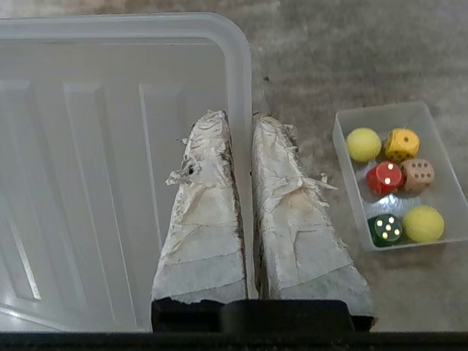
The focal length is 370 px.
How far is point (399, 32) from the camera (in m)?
0.896
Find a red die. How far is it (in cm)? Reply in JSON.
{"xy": [384, 178], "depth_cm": 68.1}
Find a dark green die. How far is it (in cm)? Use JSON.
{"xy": [385, 229], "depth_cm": 64.2}
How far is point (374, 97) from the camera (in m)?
0.822
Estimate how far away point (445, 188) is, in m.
0.658
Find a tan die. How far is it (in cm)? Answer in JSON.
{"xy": [417, 176], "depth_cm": 68.0}
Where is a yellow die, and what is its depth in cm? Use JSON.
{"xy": [401, 145], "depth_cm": 70.5}
